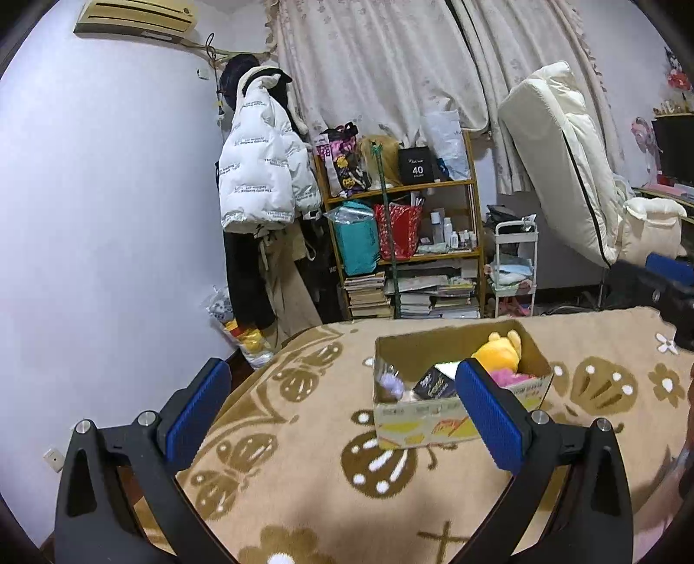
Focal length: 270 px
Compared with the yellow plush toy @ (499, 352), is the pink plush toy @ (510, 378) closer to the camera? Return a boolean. True
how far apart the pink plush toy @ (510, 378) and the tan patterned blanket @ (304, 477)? 32.0cm.
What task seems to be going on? Small items seem to be getting put into or taken out of a box on a bed.
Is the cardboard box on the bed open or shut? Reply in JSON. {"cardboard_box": "open"}
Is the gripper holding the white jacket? No, it's hanging up.
